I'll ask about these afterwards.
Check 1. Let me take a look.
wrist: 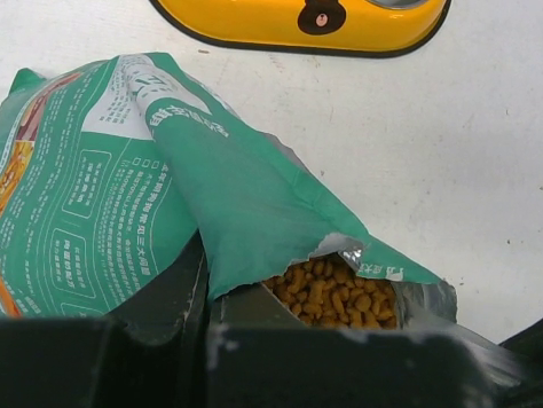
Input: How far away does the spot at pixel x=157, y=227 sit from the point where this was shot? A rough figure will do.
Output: 14 cm
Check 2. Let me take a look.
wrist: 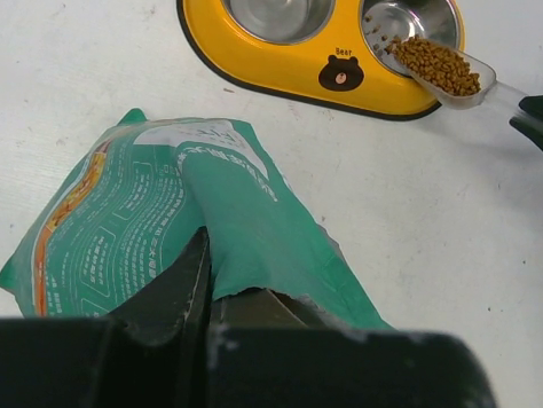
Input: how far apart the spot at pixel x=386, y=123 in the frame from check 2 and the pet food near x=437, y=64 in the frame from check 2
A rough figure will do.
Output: 9 cm
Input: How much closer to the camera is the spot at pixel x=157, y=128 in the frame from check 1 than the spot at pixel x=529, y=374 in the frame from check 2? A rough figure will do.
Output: 46 cm
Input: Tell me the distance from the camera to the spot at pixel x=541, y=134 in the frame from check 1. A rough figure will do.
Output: 59 cm
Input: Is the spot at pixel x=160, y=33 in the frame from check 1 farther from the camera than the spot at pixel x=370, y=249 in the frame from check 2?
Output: No
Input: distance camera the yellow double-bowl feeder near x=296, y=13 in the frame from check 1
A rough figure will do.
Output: 47 cm
